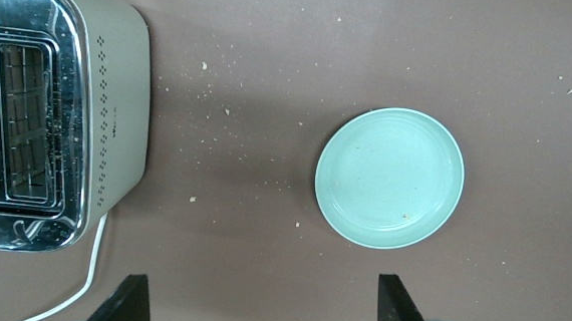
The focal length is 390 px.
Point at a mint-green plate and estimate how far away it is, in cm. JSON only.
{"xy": [389, 177], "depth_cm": 53.1}
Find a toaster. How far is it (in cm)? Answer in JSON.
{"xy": [61, 51], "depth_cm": 31.5}
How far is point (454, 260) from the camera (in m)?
0.57
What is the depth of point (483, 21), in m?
0.49
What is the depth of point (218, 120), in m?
0.52
